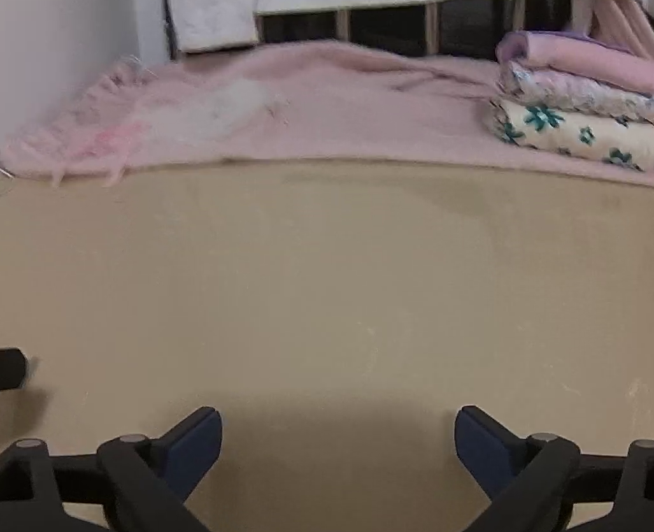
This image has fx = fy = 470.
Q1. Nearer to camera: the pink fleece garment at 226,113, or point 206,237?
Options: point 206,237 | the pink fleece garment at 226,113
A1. point 206,237

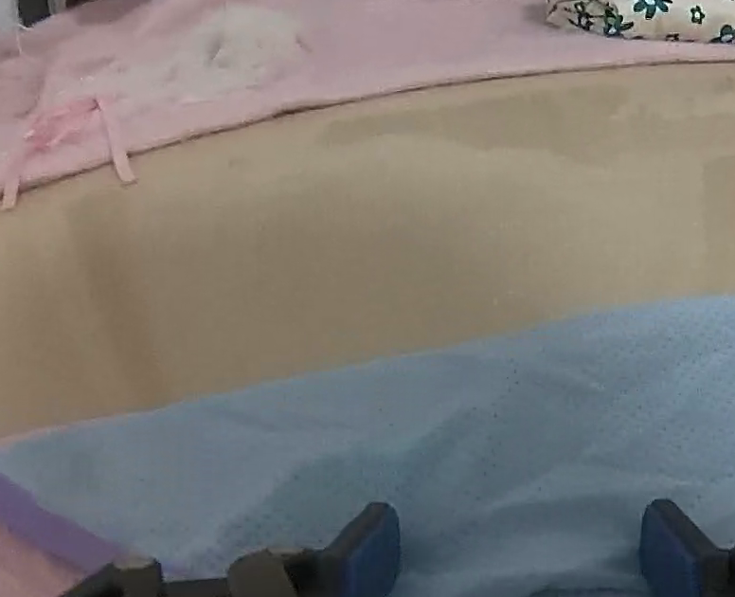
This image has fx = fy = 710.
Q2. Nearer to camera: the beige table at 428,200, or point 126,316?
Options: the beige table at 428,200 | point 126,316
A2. point 126,316

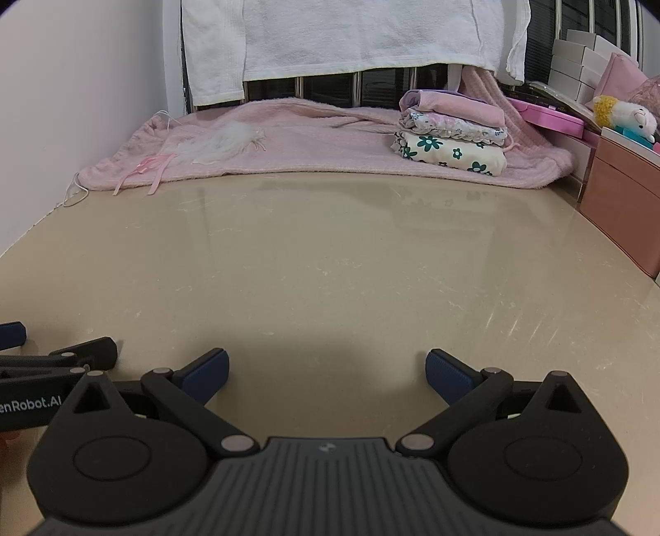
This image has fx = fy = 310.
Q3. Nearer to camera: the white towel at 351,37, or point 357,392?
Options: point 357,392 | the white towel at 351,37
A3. point 357,392

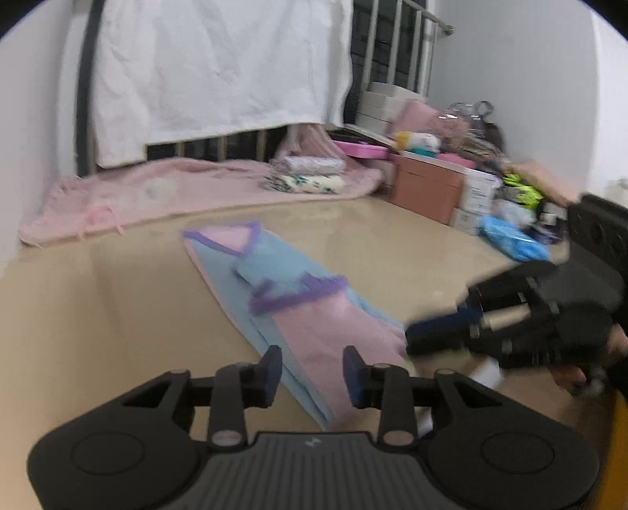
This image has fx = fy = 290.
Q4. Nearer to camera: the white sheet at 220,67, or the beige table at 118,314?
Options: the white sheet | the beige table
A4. the beige table

